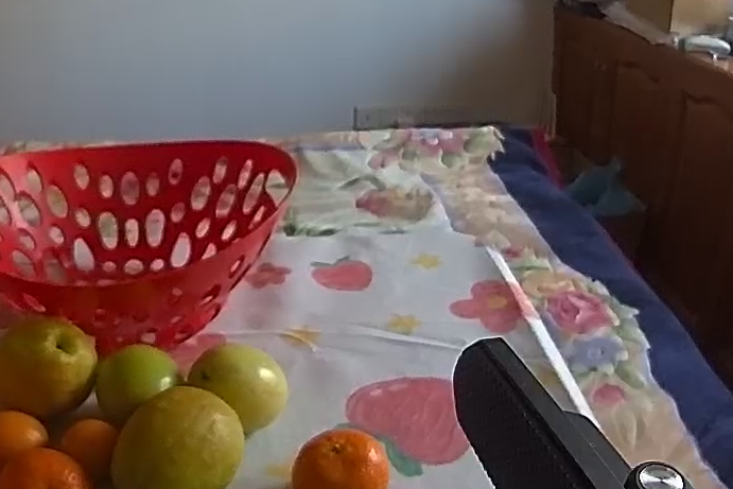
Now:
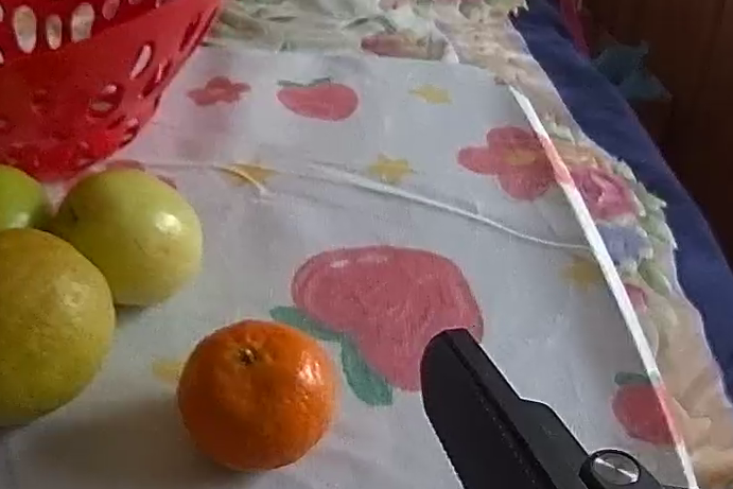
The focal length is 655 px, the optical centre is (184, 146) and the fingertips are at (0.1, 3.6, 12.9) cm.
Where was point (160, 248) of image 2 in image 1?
[265, 392]
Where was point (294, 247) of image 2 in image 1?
[343, 384]
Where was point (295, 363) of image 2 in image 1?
[365, 449]
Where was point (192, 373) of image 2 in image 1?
[301, 465]
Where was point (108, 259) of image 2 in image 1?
[234, 402]
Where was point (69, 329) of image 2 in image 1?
[224, 445]
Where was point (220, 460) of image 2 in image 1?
out of view
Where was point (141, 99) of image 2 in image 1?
[228, 291]
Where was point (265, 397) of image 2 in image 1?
[352, 470]
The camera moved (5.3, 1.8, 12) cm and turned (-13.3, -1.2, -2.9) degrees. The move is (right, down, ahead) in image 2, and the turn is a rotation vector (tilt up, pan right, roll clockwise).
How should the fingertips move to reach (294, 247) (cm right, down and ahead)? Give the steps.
Match in image 1: (343, 384)
Lens distortion: too large to triangulate
Depth by eye ≈ 26.9 cm
Right of the camera = (x − centre x) × depth ÷ focal length = (294 − 184) × 26.9 ÷ 655 = 4.5 cm
Down from the camera = (y − centre y) × depth ÷ focal length = (247 − 146) × 26.9 ÷ 655 = 4.1 cm
Offset = (right, down, depth) − fingertips = (4.5, 4.1, 26.9) − (0.1, 3.6, 12.9) = (4.4, 0.5, 14.0) cm
If I closed now, would that point be between the fingertips? no
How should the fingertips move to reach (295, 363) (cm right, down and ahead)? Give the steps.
Match in image 1: (365, 449)
Lens distortion: too large to triangulate
Depth by eye ≈ 17.1 cm
Right of the camera ≈ 3.1 cm
Down from the camera ≈ 5.9 cm
Offset = (right, down, depth) − fingertips = (3.1, 5.9, 17.1) − (0.1, 3.6, 12.9) = (3.0, 2.3, 4.2) cm
If I closed now, would that point be between the fingertips? no
